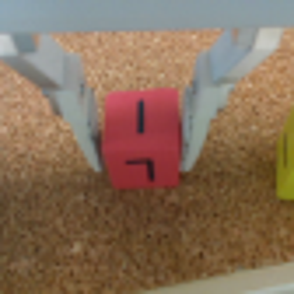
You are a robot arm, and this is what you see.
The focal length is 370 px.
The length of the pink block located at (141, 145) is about 0.044 m.
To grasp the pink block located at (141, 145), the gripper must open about 0.030 m.
